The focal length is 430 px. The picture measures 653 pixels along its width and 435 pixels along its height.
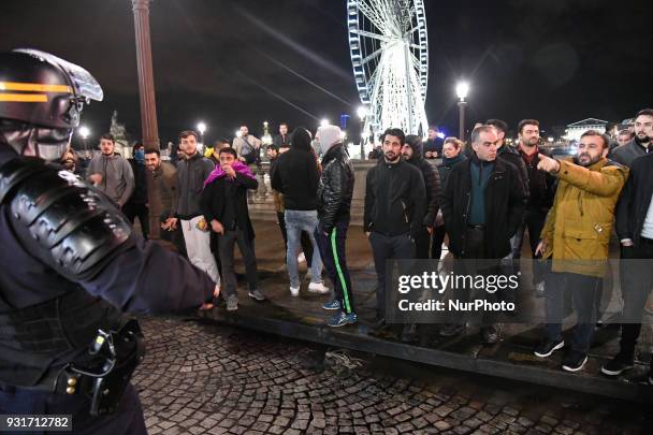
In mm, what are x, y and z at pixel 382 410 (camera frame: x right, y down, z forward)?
(398, 1366, 3037)

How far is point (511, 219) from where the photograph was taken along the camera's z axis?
3.92 m

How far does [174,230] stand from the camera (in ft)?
18.7

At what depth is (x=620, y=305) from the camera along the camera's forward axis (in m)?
4.46

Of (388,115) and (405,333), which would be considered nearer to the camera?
(405,333)

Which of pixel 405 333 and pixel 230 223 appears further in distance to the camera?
pixel 230 223

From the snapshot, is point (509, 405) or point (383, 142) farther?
point (383, 142)

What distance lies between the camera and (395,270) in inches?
171

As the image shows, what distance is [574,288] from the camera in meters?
3.42

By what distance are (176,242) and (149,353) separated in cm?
212

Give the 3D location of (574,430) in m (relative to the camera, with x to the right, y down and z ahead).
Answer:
(1.59, 1.36, 2.76)

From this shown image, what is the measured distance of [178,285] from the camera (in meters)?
1.23

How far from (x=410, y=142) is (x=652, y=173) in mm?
2288

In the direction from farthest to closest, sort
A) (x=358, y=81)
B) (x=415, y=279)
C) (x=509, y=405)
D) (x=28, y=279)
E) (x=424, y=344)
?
(x=358, y=81), (x=415, y=279), (x=424, y=344), (x=509, y=405), (x=28, y=279)

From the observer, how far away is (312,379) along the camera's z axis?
3530 mm

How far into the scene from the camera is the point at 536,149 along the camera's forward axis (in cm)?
493

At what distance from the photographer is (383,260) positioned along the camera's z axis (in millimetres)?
4234

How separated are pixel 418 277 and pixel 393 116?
26883 millimetres

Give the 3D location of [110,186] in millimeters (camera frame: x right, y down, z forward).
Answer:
(-3191, -459, 6344)

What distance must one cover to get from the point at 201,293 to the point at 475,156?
130 inches

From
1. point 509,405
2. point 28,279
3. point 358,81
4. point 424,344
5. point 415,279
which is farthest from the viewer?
point 358,81

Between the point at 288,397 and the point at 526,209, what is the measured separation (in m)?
3.48

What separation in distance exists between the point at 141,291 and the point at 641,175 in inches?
145
